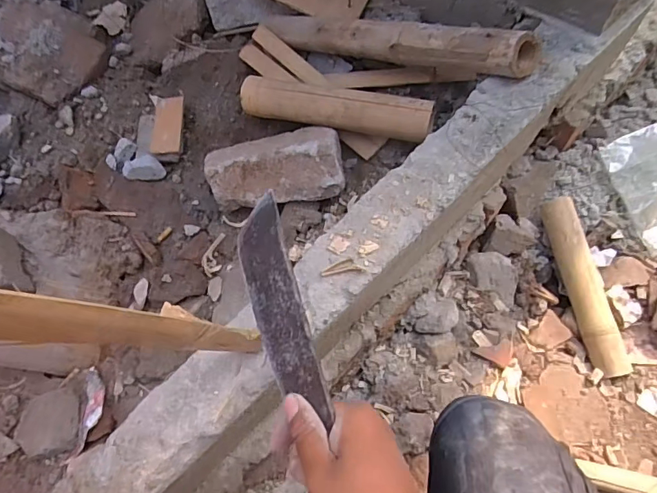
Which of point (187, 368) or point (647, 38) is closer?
point (187, 368)

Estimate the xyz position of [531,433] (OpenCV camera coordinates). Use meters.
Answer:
(0.190, 0.175, 0.446)

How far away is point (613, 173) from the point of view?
0.81 m

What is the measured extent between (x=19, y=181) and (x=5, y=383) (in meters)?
0.30

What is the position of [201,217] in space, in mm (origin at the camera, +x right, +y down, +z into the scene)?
(-187, -43, 697)

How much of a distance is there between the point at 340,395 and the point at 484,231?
0.34 m

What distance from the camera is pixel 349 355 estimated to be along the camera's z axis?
63.5 centimetres

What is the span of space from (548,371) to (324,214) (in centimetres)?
42.5

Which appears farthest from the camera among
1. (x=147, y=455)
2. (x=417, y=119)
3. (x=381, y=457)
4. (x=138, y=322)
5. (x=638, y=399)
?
(x=638, y=399)

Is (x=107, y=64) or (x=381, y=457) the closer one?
(x=381, y=457)

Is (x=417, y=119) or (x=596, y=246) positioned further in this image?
(x=596, y=246)

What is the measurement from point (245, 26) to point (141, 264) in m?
0.45

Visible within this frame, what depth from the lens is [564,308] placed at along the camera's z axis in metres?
0.77

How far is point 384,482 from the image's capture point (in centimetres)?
29.5

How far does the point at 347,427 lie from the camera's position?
0.32 metres

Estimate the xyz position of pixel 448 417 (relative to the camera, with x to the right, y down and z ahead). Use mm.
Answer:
(121, 172, 478)

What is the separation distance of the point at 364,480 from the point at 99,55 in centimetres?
81.9

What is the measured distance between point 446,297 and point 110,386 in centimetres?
49.3

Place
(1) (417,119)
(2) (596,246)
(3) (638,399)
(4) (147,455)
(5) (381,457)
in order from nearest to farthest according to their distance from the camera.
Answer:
1. (5) (381,457)
2. (4) (147,455)
3. (1) (417,119)
4. (3) (638,399)
5. (2) (596,246)

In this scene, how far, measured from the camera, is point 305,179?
24.49 inches

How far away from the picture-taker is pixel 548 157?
807 mm

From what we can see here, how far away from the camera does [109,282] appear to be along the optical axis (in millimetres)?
676

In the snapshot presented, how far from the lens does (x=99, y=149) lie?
2.451 ft
